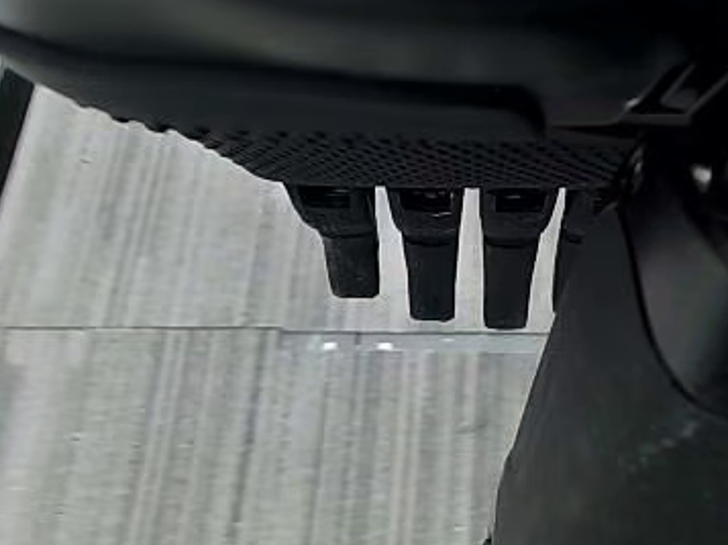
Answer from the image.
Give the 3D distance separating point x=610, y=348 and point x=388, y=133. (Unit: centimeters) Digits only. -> 3.9
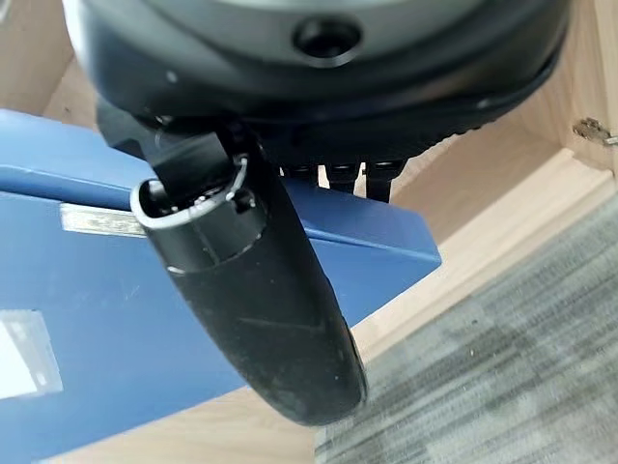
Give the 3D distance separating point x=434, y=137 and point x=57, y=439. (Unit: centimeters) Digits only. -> 32.9
